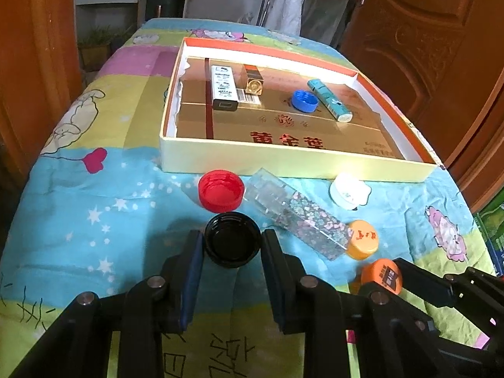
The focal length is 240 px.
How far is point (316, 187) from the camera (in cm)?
18.7
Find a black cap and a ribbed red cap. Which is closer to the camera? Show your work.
Black cap: pixel (232, 244), depth: about 12.4 cm
Ribbed red cap: pixel (221, 189), depth: about 15.8 cm
Comparison: 12.4 < 15.8
Answer: black cap
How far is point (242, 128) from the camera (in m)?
0.22
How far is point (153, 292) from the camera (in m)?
0.07
